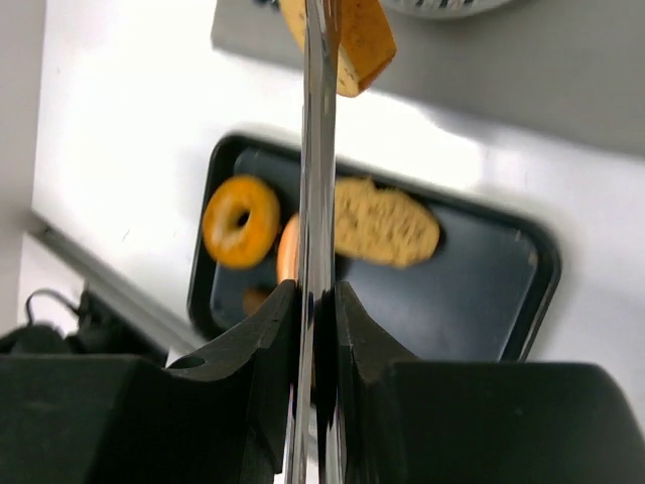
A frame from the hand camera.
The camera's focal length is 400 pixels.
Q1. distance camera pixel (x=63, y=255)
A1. Seen from the camera, pixel (x=63, y=255) lies at a depth of 64.3 centimetres.

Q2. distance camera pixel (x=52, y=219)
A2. Seen from the camera, pixel (x=52, y=219) lies at a depth of 64.3 centimetres.

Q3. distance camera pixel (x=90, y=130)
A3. Seen from the camera, pixel (x=90, y=130) lies at a depth of 56.1 centimetres.

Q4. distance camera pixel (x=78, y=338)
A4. Seen from the camera, pixel (x=78, y=338) lies at a depth of 51.9 centimetres.

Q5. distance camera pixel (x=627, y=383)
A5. Seen from the camera, pixel (x=627, y=383) lies at a depth of 27.4 centimetres.

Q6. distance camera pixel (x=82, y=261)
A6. Seen from the camera, pixel (x=82, y=261) lies at a depth of 62.1 centimetres.

